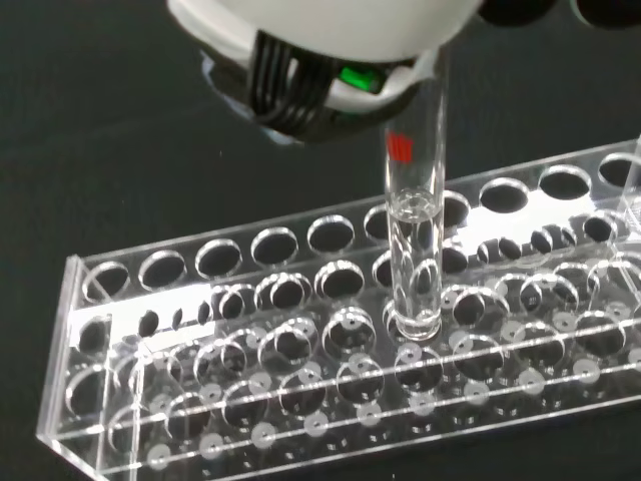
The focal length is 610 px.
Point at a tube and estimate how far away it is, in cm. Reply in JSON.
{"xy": [415, 134], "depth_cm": 15.0}
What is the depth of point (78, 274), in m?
0.26
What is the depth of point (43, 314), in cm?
33.9
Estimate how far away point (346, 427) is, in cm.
27.1
